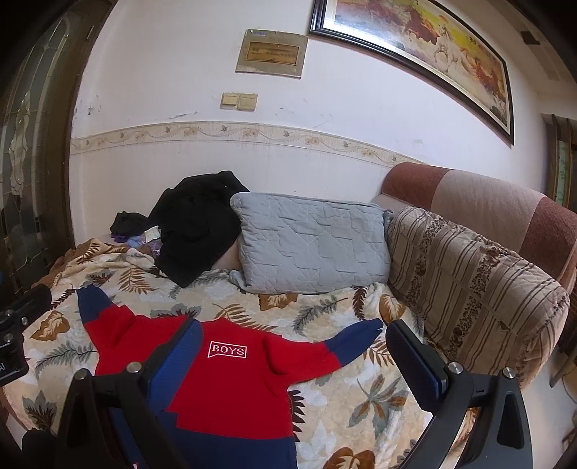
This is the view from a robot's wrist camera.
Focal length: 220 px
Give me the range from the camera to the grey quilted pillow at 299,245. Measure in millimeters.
738 mm
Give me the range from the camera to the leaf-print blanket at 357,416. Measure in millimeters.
337 mm
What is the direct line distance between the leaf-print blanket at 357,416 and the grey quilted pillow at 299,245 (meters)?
0.541 m
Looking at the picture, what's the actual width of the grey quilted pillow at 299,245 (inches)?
13.4 in
